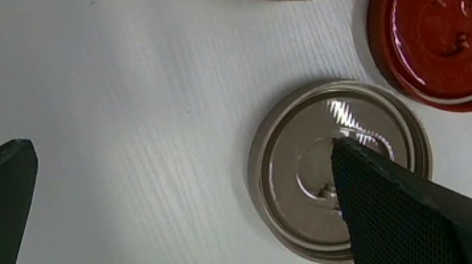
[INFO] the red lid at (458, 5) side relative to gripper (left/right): right
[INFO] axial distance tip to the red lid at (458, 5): 0.17 m
